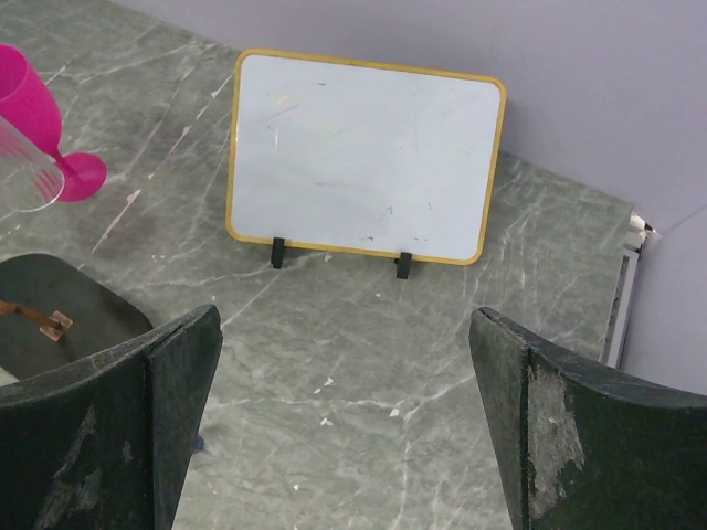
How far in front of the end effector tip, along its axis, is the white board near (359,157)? Approximately 32.0 cm.
